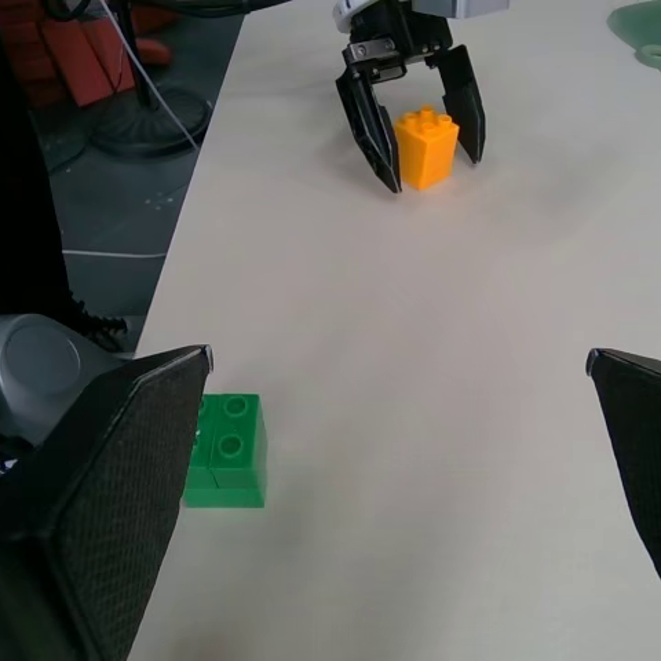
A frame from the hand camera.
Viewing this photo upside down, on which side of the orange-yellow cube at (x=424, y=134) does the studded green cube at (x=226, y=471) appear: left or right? Right
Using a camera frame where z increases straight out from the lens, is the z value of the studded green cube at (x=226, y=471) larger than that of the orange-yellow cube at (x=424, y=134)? No
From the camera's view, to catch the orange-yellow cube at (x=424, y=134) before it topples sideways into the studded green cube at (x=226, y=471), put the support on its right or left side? Left
